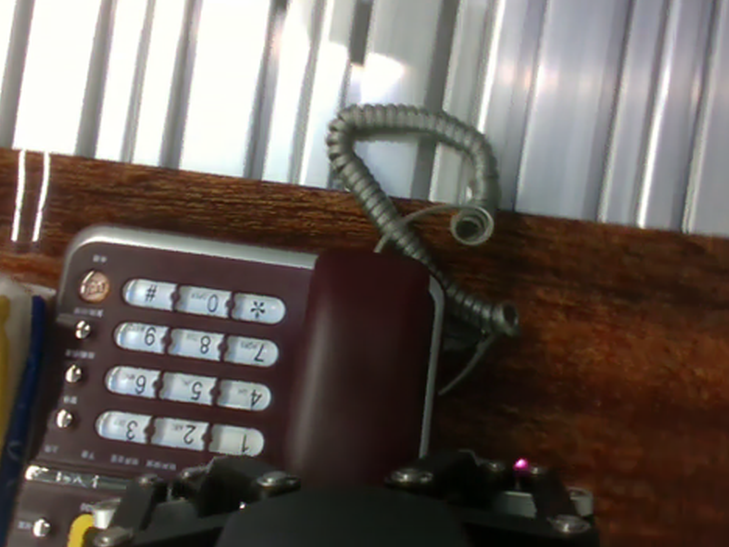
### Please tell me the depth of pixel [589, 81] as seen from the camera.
327 millimetres

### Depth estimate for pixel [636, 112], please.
326 millimetres

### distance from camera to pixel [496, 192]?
309 millimetres

